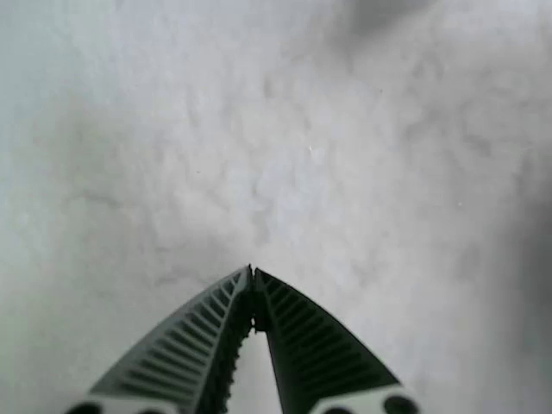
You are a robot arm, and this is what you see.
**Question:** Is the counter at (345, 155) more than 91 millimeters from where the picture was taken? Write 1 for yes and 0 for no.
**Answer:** 1

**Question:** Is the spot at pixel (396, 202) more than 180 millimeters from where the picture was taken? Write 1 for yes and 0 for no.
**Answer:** 0

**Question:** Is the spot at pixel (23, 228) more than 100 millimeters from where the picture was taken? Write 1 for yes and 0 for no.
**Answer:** 1

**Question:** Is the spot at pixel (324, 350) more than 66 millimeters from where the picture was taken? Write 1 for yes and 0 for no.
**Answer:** 1

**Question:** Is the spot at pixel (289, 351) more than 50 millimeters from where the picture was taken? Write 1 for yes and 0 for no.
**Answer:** 1

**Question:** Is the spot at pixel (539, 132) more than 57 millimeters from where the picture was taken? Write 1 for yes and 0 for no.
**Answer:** 1

